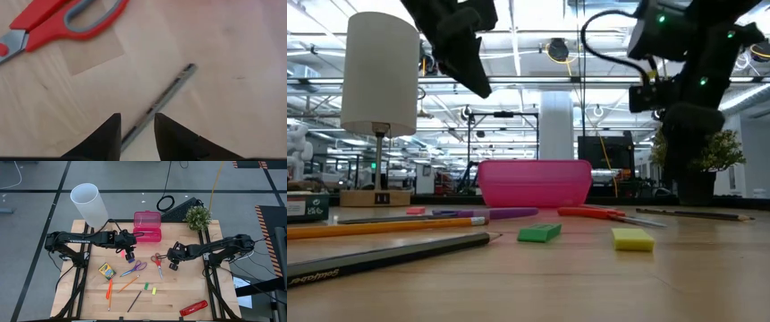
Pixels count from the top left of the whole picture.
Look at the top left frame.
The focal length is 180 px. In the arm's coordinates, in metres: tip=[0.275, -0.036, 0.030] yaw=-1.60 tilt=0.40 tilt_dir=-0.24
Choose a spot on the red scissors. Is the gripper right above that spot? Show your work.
Red scissors: pixel (52, 21)
Where the gripper would land: (127, 112)
Error right in the picture ≈ -0.059 m
Error up in the picture ≈ 0.071 m
Picture right, in the arm's axes = (cos(yaw), sin(yaw)) = (cos(-1.60), sin(-1.60)) = (-0.029, -1.000)
Picture up, in the arm's axes = (-sin(yaw), cos(yaw)) = (1.000, -0.029)
Move = error right × picture right + error up × picture up = -0.059 × (-0.029, -1.000) + 0.071 × (1.000, -0.029) = (0.073, 0.057) m
New position = tip + move = (0.275, -0.036) + (0.073, 0.057) = (0.348, 0.021) m
Length of the move = √(0.073² + 0.057²) = 0.093 m
Lined up (within 0.02 m)? 0.093 ≥ 0.02, so no
